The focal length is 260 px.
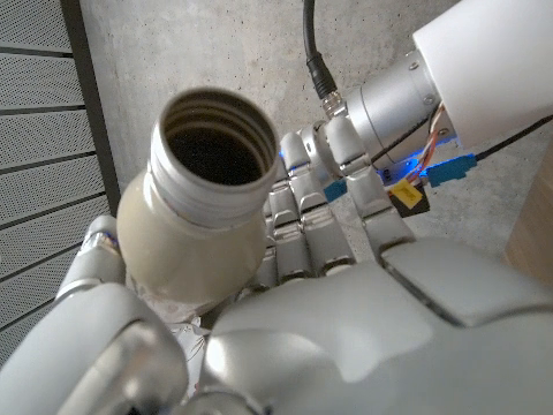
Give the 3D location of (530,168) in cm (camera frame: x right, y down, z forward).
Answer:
(52.3, -7.3, 63.5)

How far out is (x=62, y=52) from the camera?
0.995 m

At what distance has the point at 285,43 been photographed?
0.739 m

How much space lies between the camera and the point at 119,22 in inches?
37.99

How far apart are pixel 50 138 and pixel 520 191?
1.561m

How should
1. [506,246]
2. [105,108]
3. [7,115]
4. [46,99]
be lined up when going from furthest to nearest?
[105,108]
[46,99]
[7,115]
[506,246]

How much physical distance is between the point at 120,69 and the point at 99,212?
0.658 m

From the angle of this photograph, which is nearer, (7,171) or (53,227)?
(7,171)

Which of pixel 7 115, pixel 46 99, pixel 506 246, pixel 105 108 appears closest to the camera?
pixel 506 246

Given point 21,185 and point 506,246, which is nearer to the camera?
point 506,246

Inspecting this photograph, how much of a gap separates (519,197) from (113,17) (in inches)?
55.52

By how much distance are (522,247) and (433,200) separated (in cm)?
18.6

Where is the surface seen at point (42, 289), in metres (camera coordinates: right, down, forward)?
(-1.080, 0.350, 1.017)

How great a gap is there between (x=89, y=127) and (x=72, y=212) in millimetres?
391

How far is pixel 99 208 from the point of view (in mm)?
1221

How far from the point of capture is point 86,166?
113.9 centimetres

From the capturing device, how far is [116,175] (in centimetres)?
128.4

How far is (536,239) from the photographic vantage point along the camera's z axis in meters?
0.549

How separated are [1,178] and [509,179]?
158.3 cm

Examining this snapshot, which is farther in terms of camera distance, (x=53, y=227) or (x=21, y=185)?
(x=53, y=227)

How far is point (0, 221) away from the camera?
855 millimetres

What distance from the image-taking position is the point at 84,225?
1.164 meters

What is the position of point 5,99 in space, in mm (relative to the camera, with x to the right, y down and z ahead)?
(-1034, -380, 834)
